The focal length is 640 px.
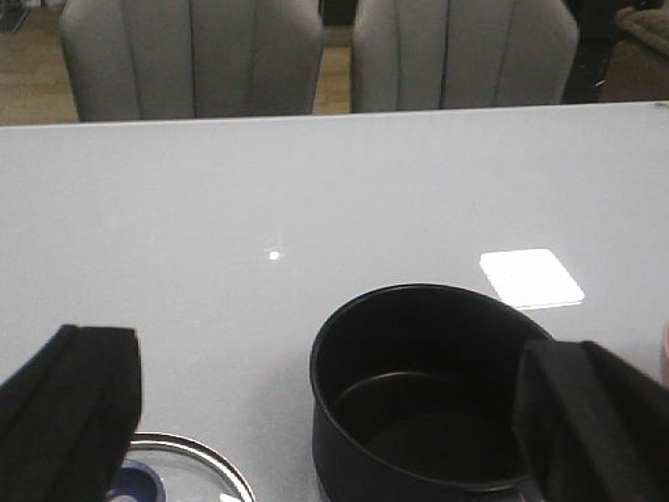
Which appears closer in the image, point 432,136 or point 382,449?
point 382,449

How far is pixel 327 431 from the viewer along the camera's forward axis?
0.389m

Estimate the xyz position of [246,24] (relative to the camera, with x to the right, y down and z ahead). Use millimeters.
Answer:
(-175, -451, 1274)

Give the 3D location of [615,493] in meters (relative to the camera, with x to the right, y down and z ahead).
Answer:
(0.033, 0.028, 0.077)

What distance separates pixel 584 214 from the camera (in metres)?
0.753

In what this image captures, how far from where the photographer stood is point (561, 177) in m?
0.822

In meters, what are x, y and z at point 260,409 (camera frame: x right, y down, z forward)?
(-0.056, 0.118, 0.491)

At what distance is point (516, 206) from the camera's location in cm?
75.8

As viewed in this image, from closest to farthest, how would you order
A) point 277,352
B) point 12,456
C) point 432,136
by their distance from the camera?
point 12,456
point 277,352
point 432,136

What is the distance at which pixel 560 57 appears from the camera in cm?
130.9

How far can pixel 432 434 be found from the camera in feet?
1.560

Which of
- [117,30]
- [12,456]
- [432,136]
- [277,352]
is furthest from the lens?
[117,30]

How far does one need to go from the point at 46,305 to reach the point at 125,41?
0.808m

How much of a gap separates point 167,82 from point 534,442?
131.7 cm

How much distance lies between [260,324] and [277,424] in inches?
4.29

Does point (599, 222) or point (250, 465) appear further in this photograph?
point (599, 222)

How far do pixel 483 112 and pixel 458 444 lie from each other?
2.058 feet

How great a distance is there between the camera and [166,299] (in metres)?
0.587

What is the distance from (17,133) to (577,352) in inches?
33.88

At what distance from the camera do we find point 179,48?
1.293 metres

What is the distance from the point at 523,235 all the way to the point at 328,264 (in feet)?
0.740

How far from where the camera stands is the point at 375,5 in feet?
4.080

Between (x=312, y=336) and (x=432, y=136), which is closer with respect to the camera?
(x=312, y=336)
